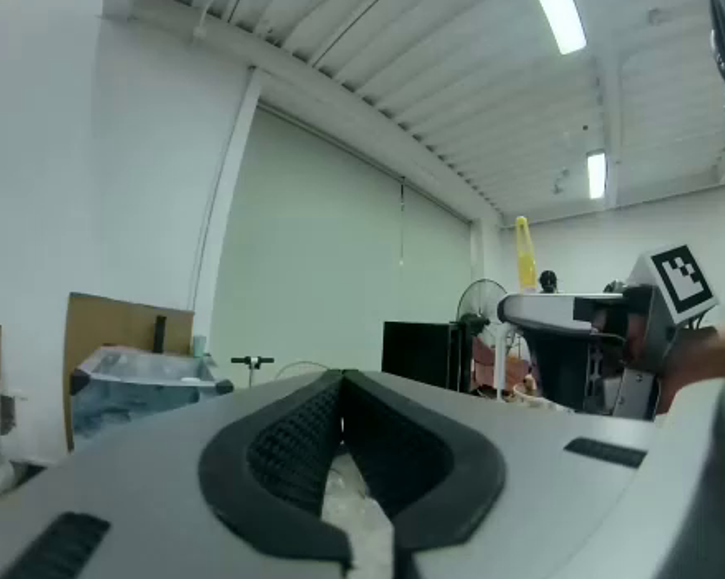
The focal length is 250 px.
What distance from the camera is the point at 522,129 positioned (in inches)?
84.09

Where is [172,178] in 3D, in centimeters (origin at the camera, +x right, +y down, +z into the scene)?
(-104.7, -57.8, 104.2)

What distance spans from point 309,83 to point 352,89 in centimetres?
45.9

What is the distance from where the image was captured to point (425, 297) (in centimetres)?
299.0

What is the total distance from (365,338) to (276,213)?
1.351 meters

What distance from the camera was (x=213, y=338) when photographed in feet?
4.589

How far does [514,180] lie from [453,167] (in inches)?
42.36

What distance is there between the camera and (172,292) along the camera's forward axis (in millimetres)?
1087

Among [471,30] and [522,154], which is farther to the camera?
[522,154]

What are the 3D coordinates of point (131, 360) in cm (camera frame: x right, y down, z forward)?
(-97.2, 35.3, 81.4)

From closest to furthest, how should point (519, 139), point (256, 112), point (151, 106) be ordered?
point (151, 106), point (256, 112), point (519, 139)

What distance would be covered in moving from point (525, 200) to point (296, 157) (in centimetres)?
401.8

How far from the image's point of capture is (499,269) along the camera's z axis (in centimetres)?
429.2

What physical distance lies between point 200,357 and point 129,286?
508 millimetres

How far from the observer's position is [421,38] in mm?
1239

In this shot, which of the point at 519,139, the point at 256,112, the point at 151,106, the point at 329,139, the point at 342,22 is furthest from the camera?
the point at 519,139

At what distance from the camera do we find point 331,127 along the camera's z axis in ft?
6.310

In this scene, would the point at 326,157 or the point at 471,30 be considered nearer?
the point at 471,30

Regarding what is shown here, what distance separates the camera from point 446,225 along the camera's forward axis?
3.476m

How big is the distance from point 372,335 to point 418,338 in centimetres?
106.6

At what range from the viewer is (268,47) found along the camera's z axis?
122.8cm

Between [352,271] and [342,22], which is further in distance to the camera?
[352,271]

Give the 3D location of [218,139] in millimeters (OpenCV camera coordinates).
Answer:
(-893, -914, 1202)
